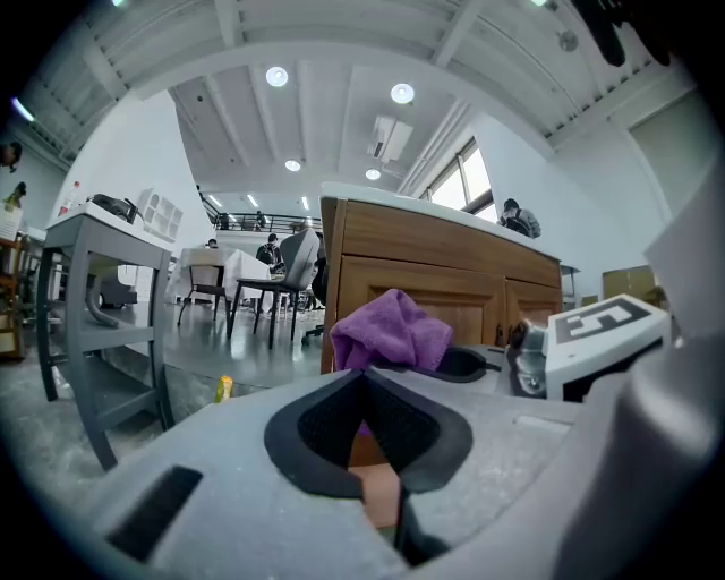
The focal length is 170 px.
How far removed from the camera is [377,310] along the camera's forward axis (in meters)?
0.141

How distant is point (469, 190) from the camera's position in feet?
11.127

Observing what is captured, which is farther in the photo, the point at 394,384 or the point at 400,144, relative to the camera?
the point at 400,144

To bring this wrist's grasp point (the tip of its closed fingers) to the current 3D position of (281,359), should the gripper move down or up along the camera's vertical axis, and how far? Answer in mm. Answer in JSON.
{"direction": "down", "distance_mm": 332}

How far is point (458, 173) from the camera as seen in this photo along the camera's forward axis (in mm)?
3736

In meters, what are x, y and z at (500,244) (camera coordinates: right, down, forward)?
(0.243, -0.076, 0.252)

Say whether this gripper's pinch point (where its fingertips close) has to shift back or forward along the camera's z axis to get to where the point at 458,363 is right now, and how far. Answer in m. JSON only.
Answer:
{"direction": "forward", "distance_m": 0.023}

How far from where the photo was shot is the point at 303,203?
5.895m

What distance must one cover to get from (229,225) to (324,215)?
7.243m

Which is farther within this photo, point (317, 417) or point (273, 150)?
point (273, 150)

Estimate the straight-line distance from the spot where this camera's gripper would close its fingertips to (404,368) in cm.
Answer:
2.6

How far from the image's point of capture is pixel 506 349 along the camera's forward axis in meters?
0.114

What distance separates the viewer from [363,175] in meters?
5.557

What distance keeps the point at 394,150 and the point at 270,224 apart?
4935mm

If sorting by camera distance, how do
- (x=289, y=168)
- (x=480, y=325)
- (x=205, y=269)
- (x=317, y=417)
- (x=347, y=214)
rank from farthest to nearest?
(x=289, y=168) > (x=205, y=269) > (x=480, y=325) > (x=347, y=214) > (x=317, y=417)

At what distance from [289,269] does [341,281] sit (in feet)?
3.065

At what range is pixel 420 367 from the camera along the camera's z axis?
0.390ft

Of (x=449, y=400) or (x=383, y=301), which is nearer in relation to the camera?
(x=449, y=400)

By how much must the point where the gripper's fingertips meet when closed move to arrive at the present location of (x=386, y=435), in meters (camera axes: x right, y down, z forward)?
(0.005, 0.029, -0.033)

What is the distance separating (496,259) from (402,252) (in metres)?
0.179

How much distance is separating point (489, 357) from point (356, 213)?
0.206 metres

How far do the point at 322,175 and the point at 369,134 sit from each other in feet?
7.376

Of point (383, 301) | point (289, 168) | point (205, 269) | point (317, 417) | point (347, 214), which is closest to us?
point (317, 417)

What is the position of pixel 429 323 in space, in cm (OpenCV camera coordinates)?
(6.4, 3.5, 15.7)

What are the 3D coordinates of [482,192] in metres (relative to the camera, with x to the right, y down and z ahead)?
(2.601, -2.083, 3.020)

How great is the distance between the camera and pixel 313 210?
6.148m

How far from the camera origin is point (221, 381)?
0.406 metres
